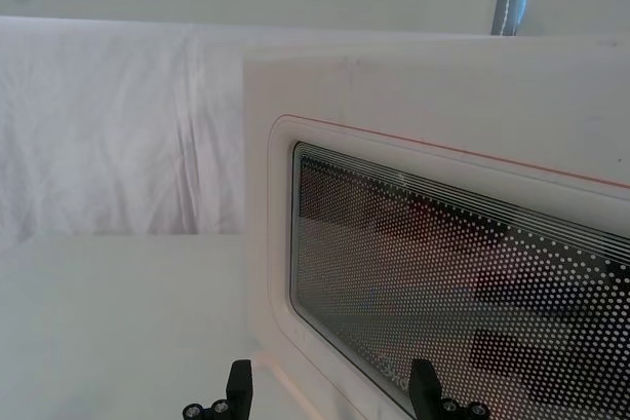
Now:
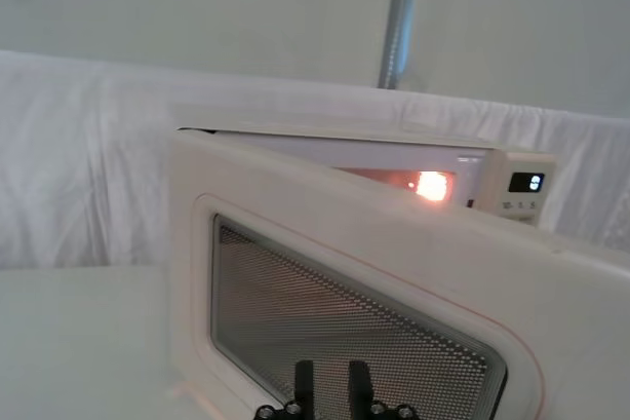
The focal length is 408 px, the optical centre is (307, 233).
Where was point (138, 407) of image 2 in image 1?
[210, 373]
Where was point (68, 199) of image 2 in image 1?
[159, 167]
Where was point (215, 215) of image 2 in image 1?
[296, 143]
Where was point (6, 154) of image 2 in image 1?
[105, 122]
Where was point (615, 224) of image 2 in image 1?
out of view
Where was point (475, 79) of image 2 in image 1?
[619, 24]
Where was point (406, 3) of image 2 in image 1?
out of view
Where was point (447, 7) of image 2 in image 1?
out of view
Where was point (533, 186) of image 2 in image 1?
out of view
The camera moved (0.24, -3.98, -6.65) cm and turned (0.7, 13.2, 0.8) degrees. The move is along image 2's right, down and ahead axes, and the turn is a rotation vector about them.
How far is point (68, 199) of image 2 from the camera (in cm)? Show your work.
In image 1: (159, 167)
Lens distortion: small
Without the rotation = (159, 167) rotated by (-0.7, -13.2, -0.8) degrees = (40, 167)
Parallax in y = 167 - 199 = -32 px
Pixels from centre = 167 - 233 = -66 px
Depth = (focal length * move down - pixels from centre * move ahead) / parallax = (408 * (-3.98) - (-66) * (-6.65)) / (-32) = (-1623.84 - 438.9) / (-32) = -2062.74 / (-32) = 64.5 cm
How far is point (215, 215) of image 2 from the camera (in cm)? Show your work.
In image 1: (296, 143)
Lens distortion: small
Without the rotation = (296, 143) rotated by (-0.7, -13.2, -0.8) degrees = (199, 146)
Parallax in y = 146 - 215 = -69 px
Pixels from centre = 146 - 233 = -87 px
Depth = (focal length * move down - pixels from centre * move ahead) / parallax = (408 * (-3.98) - (-87) * (-6.65)) / (-69) = (-1623.84 - 578.55) / (-69) = -2202.39 / (-69) = 31.9 cm
